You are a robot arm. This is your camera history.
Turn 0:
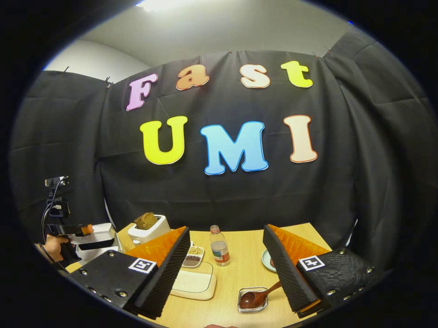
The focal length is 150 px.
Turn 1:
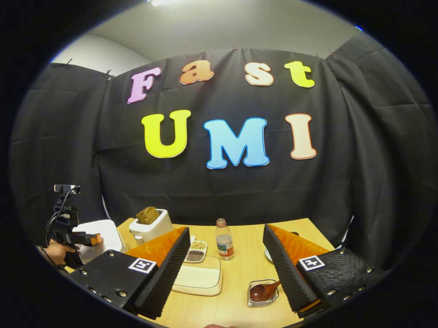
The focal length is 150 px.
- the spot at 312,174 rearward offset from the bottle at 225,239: 29.5 centimetres.
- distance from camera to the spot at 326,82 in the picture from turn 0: 65.9 centimetres.
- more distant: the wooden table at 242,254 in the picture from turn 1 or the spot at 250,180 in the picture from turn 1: The spot at 250,180 in the picture from turn 1.
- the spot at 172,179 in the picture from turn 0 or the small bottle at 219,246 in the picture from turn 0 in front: The small bottle at 219,246 in the picture from turn 0.
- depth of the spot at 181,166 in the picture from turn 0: 84.6 centimetres.
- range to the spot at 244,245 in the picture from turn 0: 57.9 centimetres.
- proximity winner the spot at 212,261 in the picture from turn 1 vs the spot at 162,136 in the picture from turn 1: The spot at 212,261 in the picture from turn 1.
